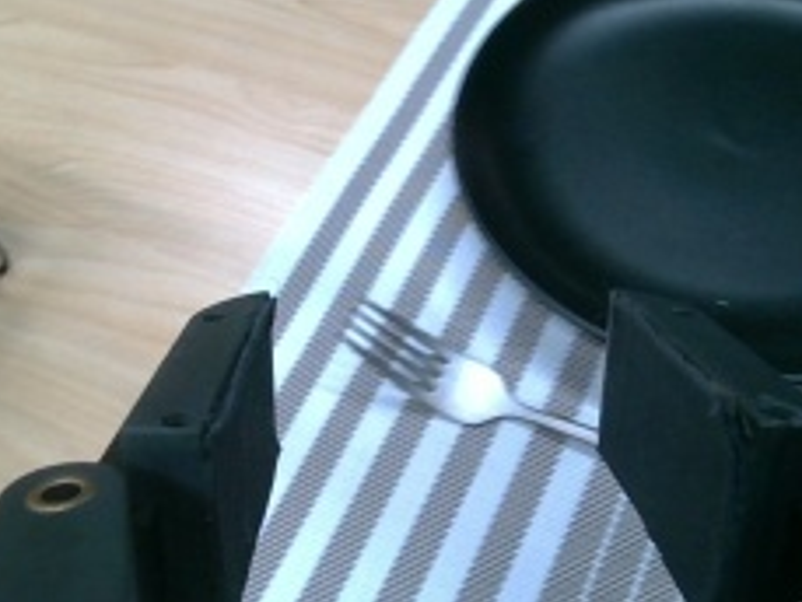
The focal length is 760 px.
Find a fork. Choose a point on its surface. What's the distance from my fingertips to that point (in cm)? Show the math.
Where the fingertips would meet: pixel (437, 341), depth ≈ 11.2 cm
Fork: pixel (443, 376), depth ≈ 27.4 cm
Ahead = object depth - fingertip depth = 27.4 - 11.2 = 16.2 cm
Right of the fingertips ≈ 1.5 cm
Down from the fingertips ≈ 2.2 cm
Straight-line distance = √(ahead² + right² + down²) = √(16.2² + 1.5² + 2.2²) = 16.4 cm
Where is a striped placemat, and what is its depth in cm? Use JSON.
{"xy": [464, 593], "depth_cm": 23.8}
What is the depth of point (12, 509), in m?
0.064
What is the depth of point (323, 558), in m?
0.250
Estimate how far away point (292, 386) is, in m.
0.283
